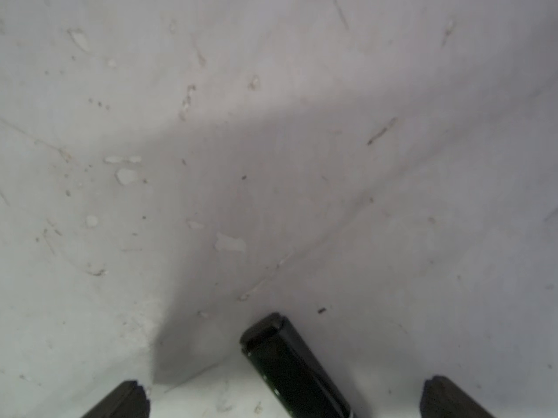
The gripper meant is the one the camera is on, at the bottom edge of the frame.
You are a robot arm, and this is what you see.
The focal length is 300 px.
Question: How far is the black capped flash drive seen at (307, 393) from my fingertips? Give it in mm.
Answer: 8 millimetres.

